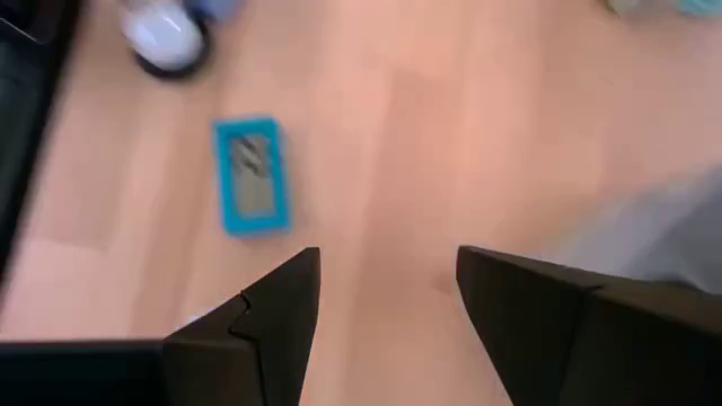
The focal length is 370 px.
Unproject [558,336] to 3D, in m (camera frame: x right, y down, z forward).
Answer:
(0.034, 0.023, 0.062)

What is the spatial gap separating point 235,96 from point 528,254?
0.200 metres

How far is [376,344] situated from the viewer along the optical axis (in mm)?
208

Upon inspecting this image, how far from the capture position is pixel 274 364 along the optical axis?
0.216 ft

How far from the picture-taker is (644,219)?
223mm

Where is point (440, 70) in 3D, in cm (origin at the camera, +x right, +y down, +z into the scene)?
(5.1, -8.3, 23.0)

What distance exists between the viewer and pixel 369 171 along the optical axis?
219 millimetres

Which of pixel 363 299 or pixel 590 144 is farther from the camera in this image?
pixel 590 144

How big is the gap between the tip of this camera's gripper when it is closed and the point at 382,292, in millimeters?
108

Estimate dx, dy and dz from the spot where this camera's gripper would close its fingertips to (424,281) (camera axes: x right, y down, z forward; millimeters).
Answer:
(27, 28, 105)

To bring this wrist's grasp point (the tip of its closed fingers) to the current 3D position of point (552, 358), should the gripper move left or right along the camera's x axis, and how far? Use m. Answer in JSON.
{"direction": "right", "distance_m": 0.024}

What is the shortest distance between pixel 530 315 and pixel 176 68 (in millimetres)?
221

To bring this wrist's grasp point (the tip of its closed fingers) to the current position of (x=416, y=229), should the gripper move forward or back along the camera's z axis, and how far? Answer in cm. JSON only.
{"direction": "forward", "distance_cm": 10.8}

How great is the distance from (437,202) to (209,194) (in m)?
0.134

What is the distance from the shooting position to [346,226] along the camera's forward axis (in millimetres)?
215

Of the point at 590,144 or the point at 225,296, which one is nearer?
the point at 225,296

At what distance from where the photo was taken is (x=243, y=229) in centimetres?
20.3

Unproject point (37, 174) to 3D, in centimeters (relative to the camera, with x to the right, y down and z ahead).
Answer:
(-18.4, -1.6, 20.8)

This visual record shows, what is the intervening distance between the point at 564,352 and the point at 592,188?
0.204 metres

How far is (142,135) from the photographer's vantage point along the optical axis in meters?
0.213

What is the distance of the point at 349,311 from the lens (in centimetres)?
20.9

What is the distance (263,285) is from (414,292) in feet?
0.489

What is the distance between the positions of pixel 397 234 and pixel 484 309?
0.127 metres

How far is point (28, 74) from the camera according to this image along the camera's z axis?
208 mm
